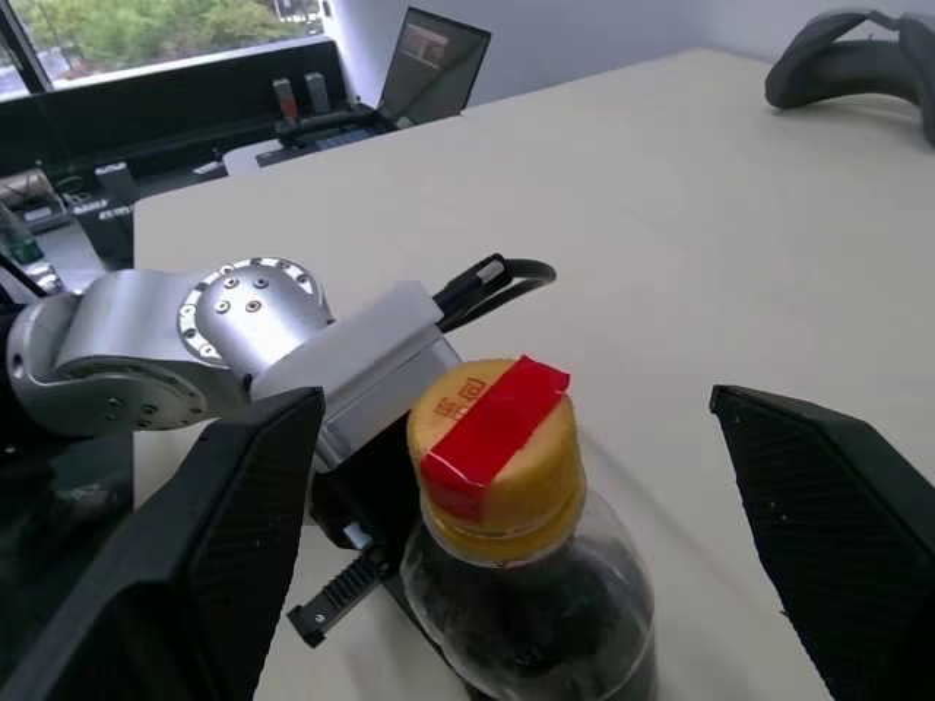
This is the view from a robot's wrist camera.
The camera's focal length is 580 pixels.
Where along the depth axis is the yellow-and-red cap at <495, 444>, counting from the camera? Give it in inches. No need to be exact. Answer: Its depth is about 4 in.
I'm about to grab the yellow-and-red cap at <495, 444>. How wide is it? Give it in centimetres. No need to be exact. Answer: Somewhere near 3 cm.
